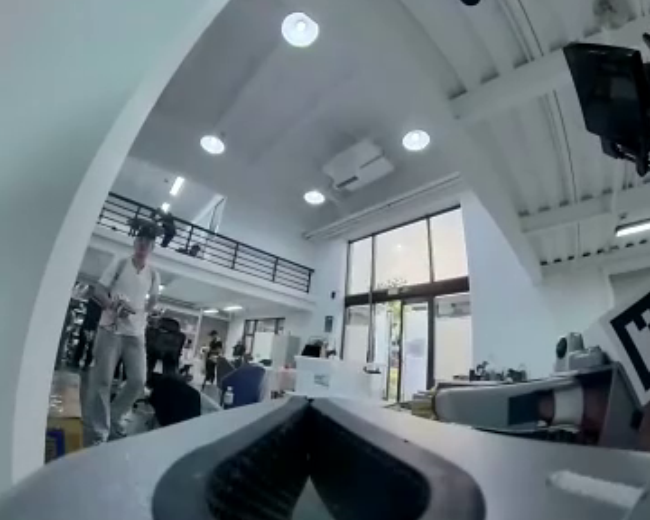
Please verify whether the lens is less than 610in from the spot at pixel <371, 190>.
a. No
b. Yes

b.

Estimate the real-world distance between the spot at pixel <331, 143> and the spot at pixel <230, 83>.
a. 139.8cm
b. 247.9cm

b.

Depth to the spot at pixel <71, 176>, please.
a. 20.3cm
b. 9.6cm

a.

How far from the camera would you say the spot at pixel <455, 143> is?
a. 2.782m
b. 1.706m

b.

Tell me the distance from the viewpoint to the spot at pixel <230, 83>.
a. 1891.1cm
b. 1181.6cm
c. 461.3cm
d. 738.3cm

c.

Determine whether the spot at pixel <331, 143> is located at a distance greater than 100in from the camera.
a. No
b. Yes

b.

